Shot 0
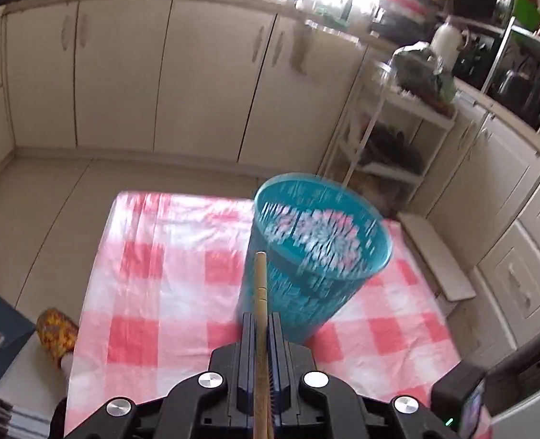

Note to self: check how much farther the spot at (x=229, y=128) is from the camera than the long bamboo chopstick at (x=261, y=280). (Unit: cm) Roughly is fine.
104
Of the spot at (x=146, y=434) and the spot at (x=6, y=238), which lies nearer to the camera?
spot at (x=146, y=434)
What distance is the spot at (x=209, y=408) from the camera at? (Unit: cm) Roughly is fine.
7
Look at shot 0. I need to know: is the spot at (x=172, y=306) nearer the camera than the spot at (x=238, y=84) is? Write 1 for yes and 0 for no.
1
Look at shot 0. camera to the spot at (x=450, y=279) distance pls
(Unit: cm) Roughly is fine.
80
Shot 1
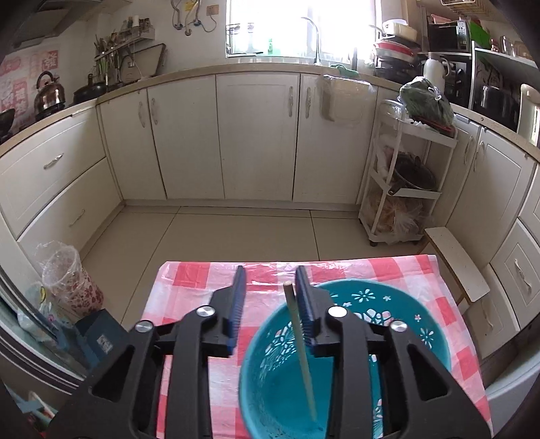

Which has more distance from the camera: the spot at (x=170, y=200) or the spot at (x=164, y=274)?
spot at (x=170, y=200)
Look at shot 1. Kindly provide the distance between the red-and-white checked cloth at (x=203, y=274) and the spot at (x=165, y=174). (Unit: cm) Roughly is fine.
94
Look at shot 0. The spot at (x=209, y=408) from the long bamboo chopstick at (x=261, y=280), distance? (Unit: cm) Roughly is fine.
8
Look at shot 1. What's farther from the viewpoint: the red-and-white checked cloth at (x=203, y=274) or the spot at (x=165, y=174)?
spot at (x=165, y=174)
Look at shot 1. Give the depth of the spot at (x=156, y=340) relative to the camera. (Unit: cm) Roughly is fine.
6
